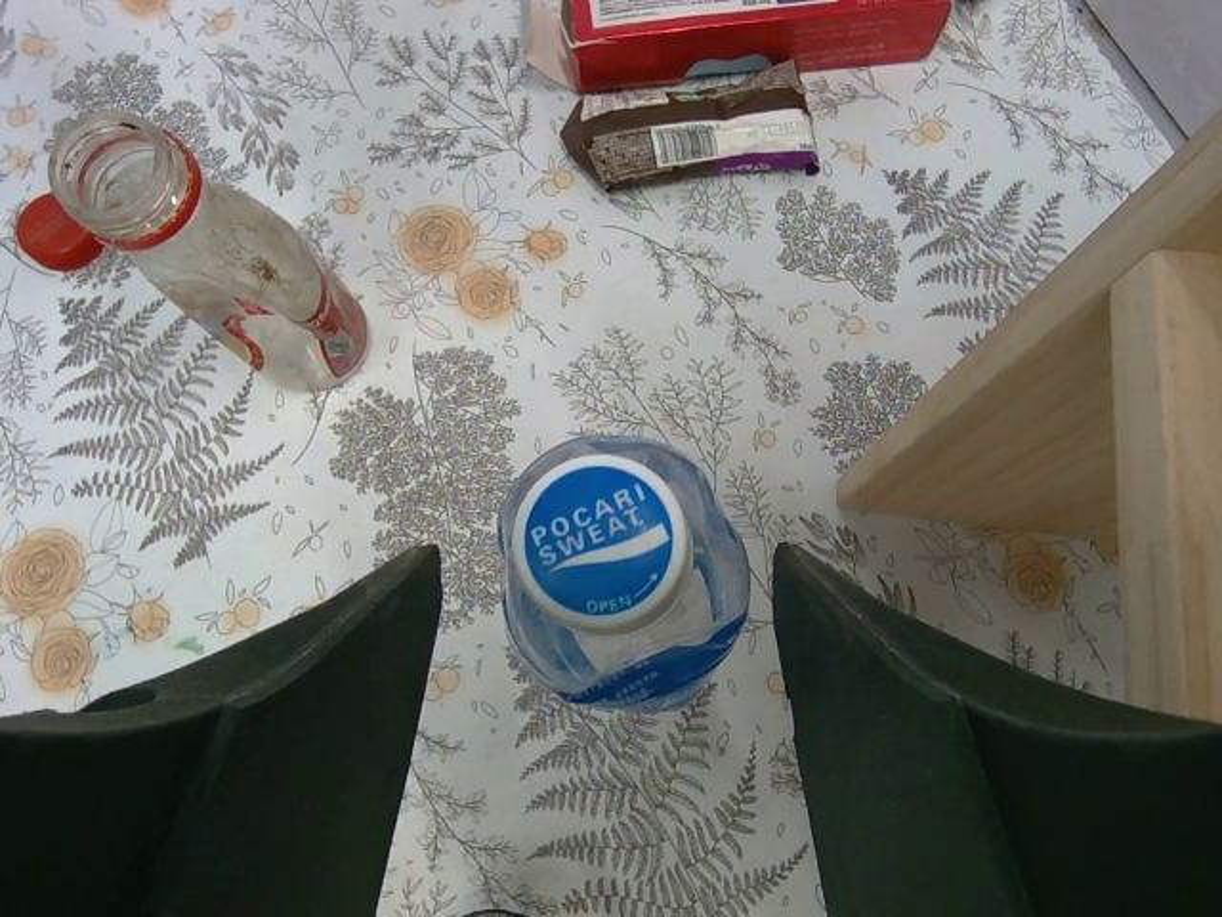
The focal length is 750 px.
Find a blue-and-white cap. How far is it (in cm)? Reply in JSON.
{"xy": [600, 549], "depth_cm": 12.2}
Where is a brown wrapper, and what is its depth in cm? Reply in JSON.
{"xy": [646, 134], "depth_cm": 36.6}
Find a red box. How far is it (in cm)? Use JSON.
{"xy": [625, 42], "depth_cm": 36.3}
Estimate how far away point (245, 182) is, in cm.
38.7
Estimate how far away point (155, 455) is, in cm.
34.8
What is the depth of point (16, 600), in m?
0.331
